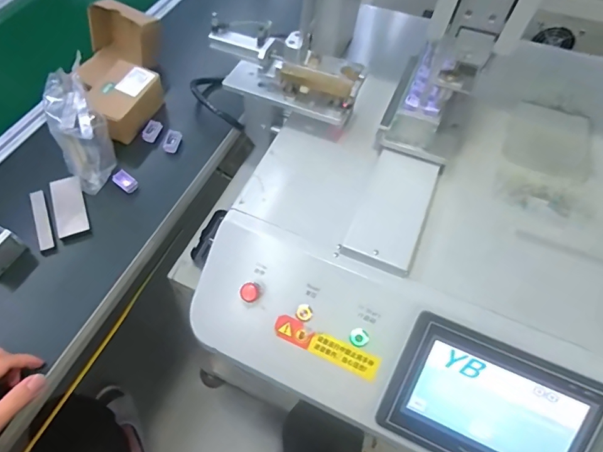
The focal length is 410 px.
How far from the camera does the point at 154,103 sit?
2.134 ft

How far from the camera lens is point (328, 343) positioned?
509 millimetres

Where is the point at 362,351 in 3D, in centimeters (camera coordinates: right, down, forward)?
(6.9, 15.0, 50.4)

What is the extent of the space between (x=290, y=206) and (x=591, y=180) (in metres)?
0.41

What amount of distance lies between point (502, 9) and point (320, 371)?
43.5 centimetres

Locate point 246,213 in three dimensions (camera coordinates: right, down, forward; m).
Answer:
(-0.075, -0.016, 0.533)

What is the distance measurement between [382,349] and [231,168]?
0.44 meters

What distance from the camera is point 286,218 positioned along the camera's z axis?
0.54m

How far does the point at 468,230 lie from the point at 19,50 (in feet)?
3.55

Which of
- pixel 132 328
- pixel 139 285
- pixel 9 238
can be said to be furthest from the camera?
pixel 132 328

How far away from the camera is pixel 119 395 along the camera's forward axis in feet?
3.45

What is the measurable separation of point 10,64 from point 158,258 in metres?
0.75

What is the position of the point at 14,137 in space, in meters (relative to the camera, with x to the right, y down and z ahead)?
(-0.475, -0.147, 0.612)

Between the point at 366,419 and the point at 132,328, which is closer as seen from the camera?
the point at 366,419

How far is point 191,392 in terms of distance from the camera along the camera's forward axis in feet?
3.65

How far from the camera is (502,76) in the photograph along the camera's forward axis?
2.305ft

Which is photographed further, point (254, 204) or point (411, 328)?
point (254, 204)

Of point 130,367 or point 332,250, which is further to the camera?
point 130,367

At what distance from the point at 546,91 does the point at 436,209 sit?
31.3cm

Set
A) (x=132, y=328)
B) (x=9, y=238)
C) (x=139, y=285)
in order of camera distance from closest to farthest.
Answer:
(x=9, y=238) → (x=139, y=285) → (x=132, y=328)

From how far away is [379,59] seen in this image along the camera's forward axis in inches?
42.05

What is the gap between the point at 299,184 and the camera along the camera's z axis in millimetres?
564

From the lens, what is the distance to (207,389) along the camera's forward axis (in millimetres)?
1117
